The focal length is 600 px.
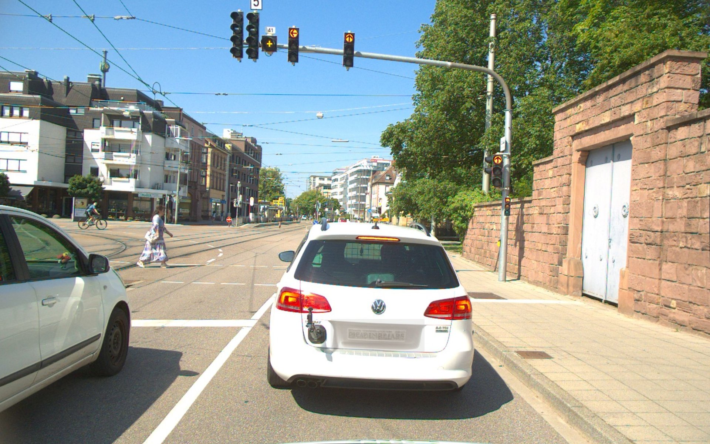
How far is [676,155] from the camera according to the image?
28.4 ft

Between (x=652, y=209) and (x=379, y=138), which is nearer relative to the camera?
(x=652, y=209)

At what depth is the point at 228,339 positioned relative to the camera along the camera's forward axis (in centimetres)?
711

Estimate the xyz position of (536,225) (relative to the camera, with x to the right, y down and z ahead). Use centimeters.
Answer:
(438, 16, 1488)

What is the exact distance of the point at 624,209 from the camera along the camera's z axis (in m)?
10.8

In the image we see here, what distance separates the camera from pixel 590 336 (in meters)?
7.47

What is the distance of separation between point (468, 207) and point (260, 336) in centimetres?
1594

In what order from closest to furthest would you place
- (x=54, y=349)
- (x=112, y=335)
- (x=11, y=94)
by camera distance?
(x=54, y=349) → (x=112, y=335) → (x=11, y=94)

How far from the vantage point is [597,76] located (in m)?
16.4

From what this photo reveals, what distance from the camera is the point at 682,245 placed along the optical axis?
27.8ft

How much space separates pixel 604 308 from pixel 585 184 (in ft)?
10.2

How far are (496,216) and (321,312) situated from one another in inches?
584

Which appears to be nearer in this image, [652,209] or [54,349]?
[54,349]

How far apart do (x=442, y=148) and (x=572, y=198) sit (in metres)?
14.6

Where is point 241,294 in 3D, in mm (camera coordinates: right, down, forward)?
(-2242, 1362, 11182)

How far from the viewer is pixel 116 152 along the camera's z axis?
70768 millimetres

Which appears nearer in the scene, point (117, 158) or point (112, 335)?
point (112, 335)

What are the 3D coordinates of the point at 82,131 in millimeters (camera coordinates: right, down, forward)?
(-32936, -9787, 70603)

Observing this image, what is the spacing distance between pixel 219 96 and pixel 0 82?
192 ft

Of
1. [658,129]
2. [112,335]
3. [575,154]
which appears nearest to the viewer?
[112,335]

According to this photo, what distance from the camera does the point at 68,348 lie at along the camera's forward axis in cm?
440

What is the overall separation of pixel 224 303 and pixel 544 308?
5417 mm

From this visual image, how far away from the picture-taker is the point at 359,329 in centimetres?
457
